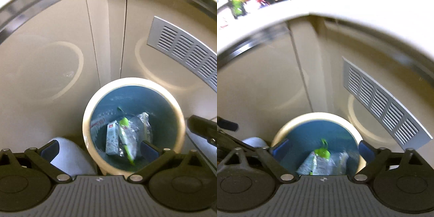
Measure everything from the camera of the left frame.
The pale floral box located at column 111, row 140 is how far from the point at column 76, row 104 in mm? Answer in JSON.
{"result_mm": 204}
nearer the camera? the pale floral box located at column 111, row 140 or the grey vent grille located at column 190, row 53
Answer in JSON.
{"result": "grey vent grille"}
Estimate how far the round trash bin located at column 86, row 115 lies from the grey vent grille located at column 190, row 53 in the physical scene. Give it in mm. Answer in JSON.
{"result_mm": 309}
